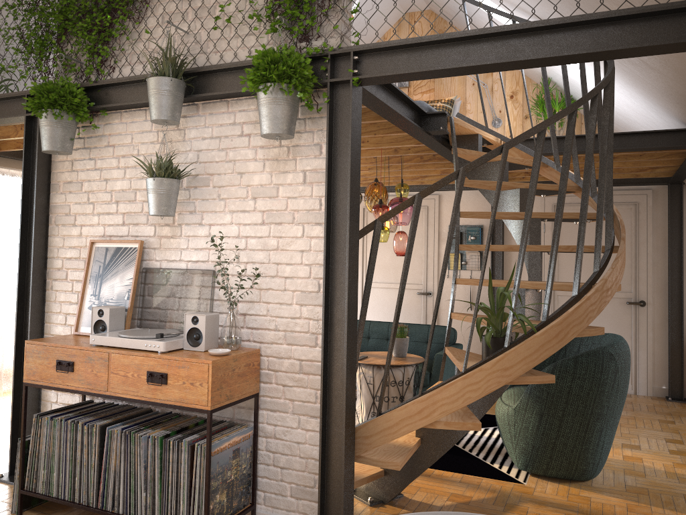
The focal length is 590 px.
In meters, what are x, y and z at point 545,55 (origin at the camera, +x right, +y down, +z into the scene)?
(0.88, -0.77, 2.59)

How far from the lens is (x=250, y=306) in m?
3.25

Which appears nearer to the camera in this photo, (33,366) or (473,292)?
(33,366)

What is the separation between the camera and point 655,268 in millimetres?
6658

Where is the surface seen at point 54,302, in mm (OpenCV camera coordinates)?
(-1876, 454, 3860)

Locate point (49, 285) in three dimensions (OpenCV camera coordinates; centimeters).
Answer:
(-192, 35, 388)

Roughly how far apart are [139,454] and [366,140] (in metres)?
2.99

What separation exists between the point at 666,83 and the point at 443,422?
2799mm

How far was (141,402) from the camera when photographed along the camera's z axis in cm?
295

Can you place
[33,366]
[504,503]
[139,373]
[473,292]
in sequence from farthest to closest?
1. [473,292]
2. [504,503]
3. [33,366]
4. [139,373]

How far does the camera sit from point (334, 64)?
10.1ft

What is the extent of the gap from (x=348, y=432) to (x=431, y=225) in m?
5.02

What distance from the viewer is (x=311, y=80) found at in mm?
3057

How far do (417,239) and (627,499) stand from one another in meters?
4.47

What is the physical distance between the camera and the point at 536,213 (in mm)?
4002

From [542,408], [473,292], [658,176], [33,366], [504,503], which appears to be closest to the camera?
[33,366]

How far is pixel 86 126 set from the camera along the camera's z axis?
3.82 meters

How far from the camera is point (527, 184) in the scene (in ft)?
13.9

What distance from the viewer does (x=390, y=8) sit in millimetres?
7670

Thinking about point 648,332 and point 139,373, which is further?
point 648,332

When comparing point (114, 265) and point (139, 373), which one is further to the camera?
point (114, 265)

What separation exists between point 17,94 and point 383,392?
308 centimetres

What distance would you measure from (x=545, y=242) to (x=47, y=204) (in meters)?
5.43
